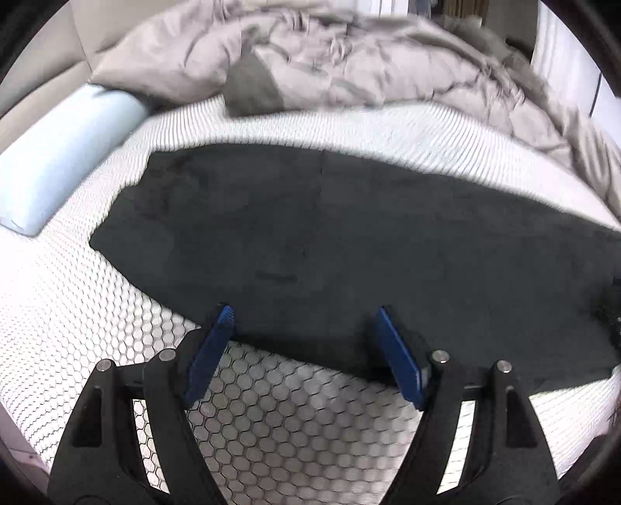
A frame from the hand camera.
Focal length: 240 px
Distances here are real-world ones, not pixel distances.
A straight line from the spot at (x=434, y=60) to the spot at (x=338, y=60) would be 0.260 m long.
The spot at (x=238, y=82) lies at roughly 0.375 m from the camera.
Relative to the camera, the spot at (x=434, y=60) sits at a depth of 0.400 m.
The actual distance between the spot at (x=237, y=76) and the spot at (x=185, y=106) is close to 0.198 m.
